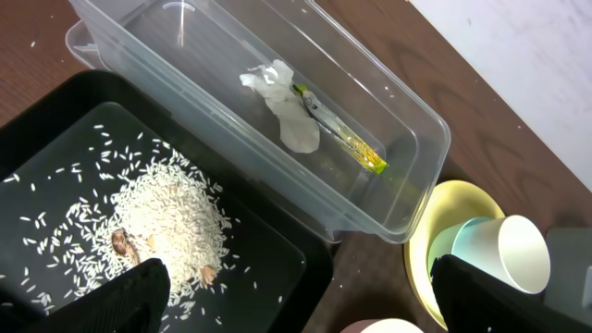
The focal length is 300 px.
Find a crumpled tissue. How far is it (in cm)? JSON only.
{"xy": [288, 105], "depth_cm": 29.7}
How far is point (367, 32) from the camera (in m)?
0.416
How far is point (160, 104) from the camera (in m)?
0.258
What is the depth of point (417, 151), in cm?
30.2
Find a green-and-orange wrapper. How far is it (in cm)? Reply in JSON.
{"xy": [347, 139], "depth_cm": 31.4}
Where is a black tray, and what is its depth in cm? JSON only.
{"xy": [277, 268], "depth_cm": 29.4}
